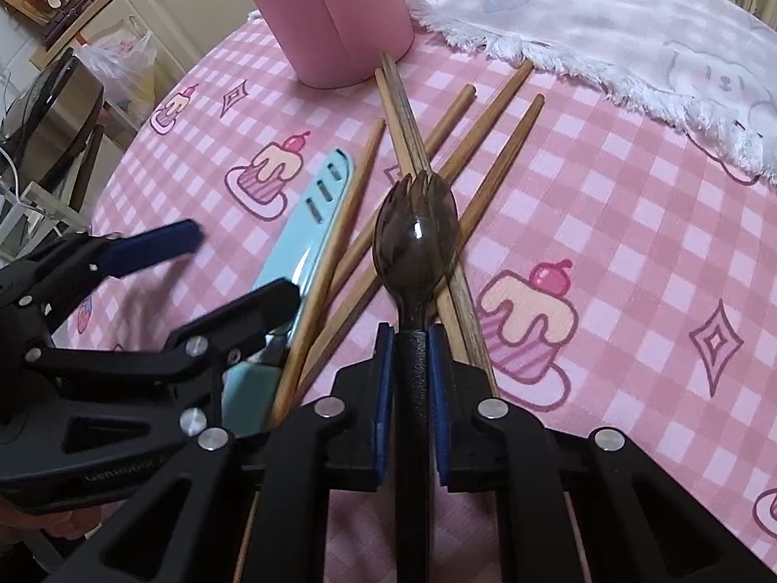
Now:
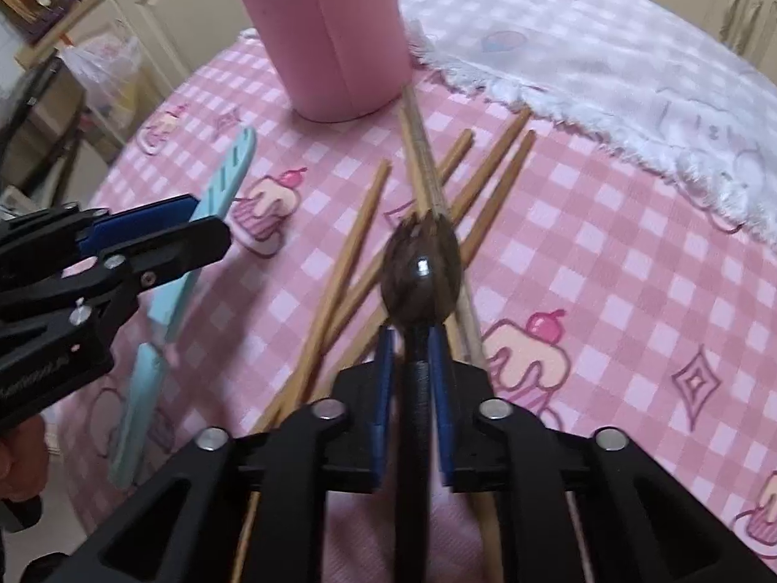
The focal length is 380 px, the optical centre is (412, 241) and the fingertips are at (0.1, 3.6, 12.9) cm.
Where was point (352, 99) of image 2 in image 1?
[353, 64]
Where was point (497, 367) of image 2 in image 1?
[499, 320]
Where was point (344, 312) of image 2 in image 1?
[344, 267]
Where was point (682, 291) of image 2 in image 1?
[697, 242]
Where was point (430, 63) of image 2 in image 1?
[430, 25]
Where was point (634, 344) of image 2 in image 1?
[647, 298]
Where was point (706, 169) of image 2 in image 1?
[718, 116]
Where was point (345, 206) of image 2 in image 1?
[346, 165]
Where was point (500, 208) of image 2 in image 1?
[501, 160]
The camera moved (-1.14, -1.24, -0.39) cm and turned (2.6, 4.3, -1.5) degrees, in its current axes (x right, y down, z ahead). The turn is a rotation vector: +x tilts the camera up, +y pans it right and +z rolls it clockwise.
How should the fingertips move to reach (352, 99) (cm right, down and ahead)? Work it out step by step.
In image 1: (353, 64)
Lens distortion: noticeable, but triangulation still works here
With the camera's turn undone = (353, 64) rotated by (-2.6, -4.3, 1.5) degrees = (329, 80)
Parallax in x = 329 − 352 = -23 px
Pixels from centre = 329 − 412 = -83 px
Depth = (focal length × move right − pixels from centre × move ahead) ÷ parallax = (380 × (-1.14) − (-83) × (-0.39)) ÷ (-23) = (-433.2 − 32.37) ÷ (-23) = -465.57 ÷ (-23) = 20.2 cm
Right of the camera ≈ -3.3 cm
Down from the camera ≈ -8.0 cm
From the fingertips = (right, down, depth) − fingertips = (-3.3, -8.0, 20.2) − (0.1, 3.6, 12.9) = (-3.4, -11.6, 7.3) cm
Between the fingers? no
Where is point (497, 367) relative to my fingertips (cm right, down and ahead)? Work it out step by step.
In image 1: (499, 320)
Lens distortion: small
With the camera's turn undone = (499, 320) rotated by (-2.6, -4.3, 1.5) degrees = (468, 339)
Parallax in x = 468 − 497 = -29 px
Pixels from centre = 468 − 412 = 56 px
Depth = (focal length × move right − pixels from centre × move ahead) ÷ parallax = (380 × (-1.14) − 56 × (-0.39)) ÷ (-29) = (-433.2 − (-21.84)) ÷ (-29) = -411.36 ÷ (-29) = 14.2 cm
Right of the camera ≈ 3.4 cm
Down from the camera ≈ 5.0 cm
From the fingertips = (right, down, depth) − fingertips = (3.4, 5.0, 14.2) − (0.1, 3.6, 12.9) = (3.3, 1.4, 1.3) cm
Between the fingers? maybe
